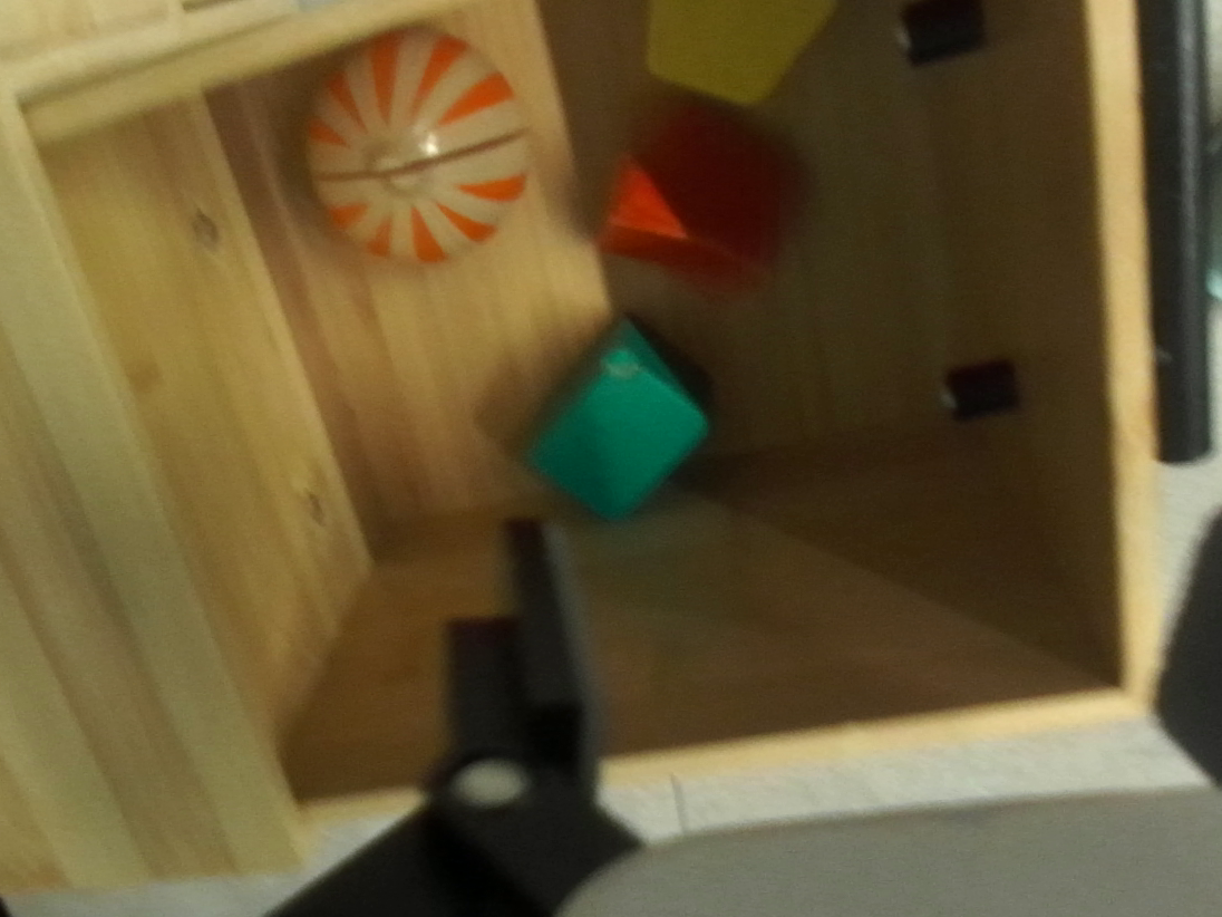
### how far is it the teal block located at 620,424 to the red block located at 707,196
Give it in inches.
approx. 2.4 inches

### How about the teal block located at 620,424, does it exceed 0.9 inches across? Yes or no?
yes

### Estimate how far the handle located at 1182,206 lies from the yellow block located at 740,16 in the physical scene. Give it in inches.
approx. 4.0 inches

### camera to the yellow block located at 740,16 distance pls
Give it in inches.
approx. 10.8 inches

